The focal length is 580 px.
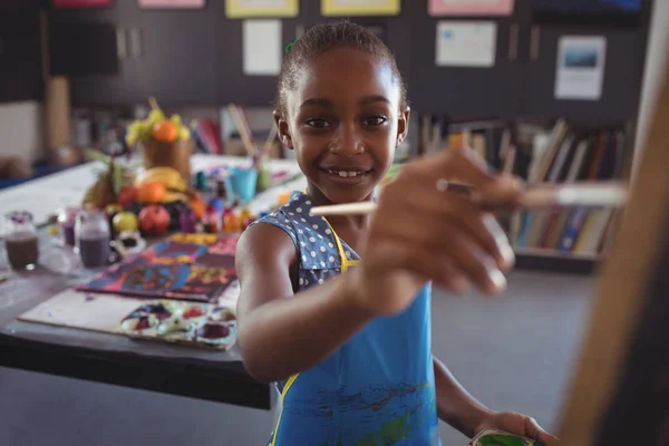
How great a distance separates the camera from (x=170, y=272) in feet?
4.32

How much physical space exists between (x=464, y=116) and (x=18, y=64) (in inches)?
113

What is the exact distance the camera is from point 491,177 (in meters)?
0.37

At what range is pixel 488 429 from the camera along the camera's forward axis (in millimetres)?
785

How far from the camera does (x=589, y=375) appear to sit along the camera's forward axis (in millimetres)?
273

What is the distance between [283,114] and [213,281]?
0.52 meters

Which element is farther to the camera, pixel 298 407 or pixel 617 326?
pixel 298 407

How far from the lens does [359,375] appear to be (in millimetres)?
791

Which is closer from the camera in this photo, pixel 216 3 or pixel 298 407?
pixel 298 407

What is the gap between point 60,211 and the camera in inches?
70.1

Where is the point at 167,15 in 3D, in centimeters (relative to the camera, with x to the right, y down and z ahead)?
(-107, -133, 374)

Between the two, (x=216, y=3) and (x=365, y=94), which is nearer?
(x=365, y=94)

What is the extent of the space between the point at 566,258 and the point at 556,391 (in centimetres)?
128

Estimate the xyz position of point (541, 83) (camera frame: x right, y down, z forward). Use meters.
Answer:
(1.14, -0.77, 3.21)

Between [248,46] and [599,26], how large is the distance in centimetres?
202

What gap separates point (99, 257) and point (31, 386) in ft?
3.64

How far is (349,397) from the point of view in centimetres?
79

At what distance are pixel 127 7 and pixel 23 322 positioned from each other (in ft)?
10.6

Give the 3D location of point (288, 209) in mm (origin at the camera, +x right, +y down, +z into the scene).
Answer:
(-65, -20, 819)

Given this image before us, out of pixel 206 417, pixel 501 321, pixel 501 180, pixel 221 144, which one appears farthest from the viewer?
pixel 221 144

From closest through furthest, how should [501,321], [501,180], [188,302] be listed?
[501,180] → [188,302] → [501,321]

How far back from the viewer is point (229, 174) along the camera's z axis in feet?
6.49

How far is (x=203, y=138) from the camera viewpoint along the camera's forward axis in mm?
3816
